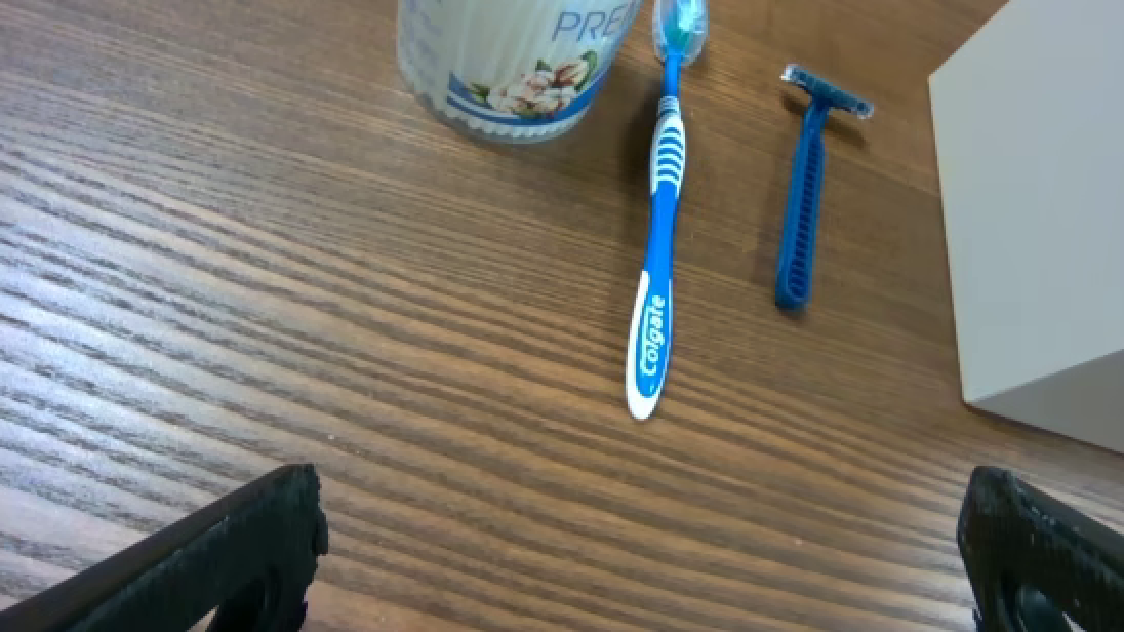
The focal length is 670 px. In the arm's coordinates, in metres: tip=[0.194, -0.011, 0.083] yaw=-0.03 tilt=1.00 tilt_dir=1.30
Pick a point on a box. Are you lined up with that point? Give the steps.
Box: at (1116, 97)
Spot straight below the gripper: (508, 556)
Error right in the picture ≈ 0.183 m
Error up in the picture ≈ 0.151 m
Picture right, in the arm's axes = (cos(yaw), sin(yaw)) = (cos(-0.03), sin(-0.03)) = (1.000, -0.030)
Picture up, in the arm's axes = (-sin(yaw), cos(yaw)) = (0.030, 1.000)
Move = error right × picture right + error up × picture up = 0.183 × (1.000, -0.030) + 0.151 × (0.030, 1.000) = (0.188, 0.146) m
Goal = tip + move = (0.194, -0.011) + (0.188, 0.146) = (0.382, 0.135) m
Distance to move = √(0.188² + 0.146²) = 0.238 m
Lined up (within 0.02 m)? 0.238 ≥ 0.02, so no
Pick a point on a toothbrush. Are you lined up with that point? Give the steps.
Toothbrush: at (681, 5)
Spot straight below the gripper: (508, 556)
Error right in the picture ≈ 0.044 m
Error up in the picture ≈ 0.208 m
Picture right, in the arm's axes = (cos(yaw), sin(yaw)) = (cos(-0.03), sin(-0.03)) = (1.000, -0.030)
Picture up, in the arm's axes = (-sin(yaw), cos(yaw)) = (0.030, 1.000)
Move = error right × picture right + error up × picture up = 0.044 × (1.000, -0.030) + 0.208 × (0.030, 1.000) = (0.050, 0.207) m
Goal = tip + move = (0.194, -0.011) + (0.050, 0.207) = (0.244, 0.196) m
Distance to move = √(0.050² + 0.207²) = 0.213 m
Lined up (within 0.02 m)? 0.213 ≥ 0.02, so no
